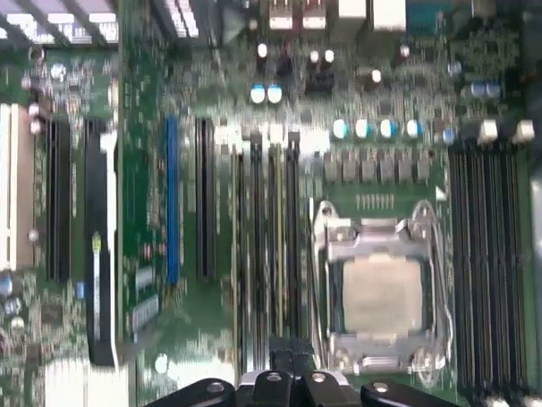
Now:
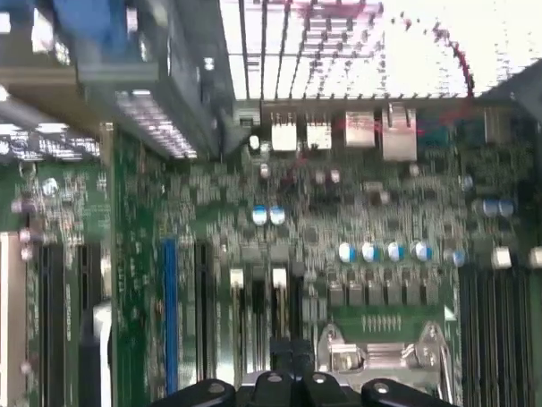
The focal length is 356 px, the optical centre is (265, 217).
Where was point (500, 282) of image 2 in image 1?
[488, 159]
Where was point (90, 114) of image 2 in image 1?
out of view
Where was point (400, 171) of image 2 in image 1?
[391, 59]
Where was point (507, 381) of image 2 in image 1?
[496, 257]
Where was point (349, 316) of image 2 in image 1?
[343, 194]
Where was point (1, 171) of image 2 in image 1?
[11, 56]
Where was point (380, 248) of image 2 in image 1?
[373, 129]
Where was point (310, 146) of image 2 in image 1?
[306, 26]
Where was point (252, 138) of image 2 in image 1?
[251, 21]
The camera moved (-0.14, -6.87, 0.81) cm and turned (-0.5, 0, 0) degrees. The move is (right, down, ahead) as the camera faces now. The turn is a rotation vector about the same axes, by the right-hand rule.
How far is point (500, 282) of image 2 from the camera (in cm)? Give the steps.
Same point in image 1: (488, 159)
Lens distortion: small
Corrected for the turn = (488, 159) rotated by (0.5, 0, 0) degrees = (488, 156)
Disparity in y = 156 - 282 = -126 px
Pixels from centre = 156 - 217 = -61 px
Depth = (focal length * move down - pixels from centre * move ahead) / disparity = (356 * (-6.87) - (-61) * 0.81) / (-126) = (-2445.72 - (-49.41)) / (-126) = -2396.31 / (-126) = 19.0 cm
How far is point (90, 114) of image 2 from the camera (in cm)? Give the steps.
Same point in image 1: out of view, so can't triangulate
Depth ≈ 11.3 cm
